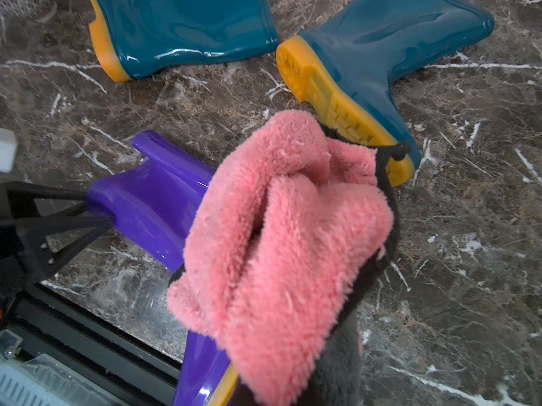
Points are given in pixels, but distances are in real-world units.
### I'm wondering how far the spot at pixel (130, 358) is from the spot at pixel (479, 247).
It's about 46.7 centimetres.

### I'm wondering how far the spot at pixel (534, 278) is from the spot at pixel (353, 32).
It's about 37.6 centimetres.

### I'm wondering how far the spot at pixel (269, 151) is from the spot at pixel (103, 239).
It's about 36.0 centimetres.

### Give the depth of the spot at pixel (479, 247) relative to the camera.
I'd estimate 27.8 centimetres.

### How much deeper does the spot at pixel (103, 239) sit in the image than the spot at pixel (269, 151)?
25.5 centimetres behind.

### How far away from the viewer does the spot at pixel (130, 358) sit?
Estimated at 30.1 centimetres.

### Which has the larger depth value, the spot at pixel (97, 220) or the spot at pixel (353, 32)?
The spot at pixel (353, 32), I'd say.

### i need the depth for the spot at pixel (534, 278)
I'd estimate 26.4 centimetres.

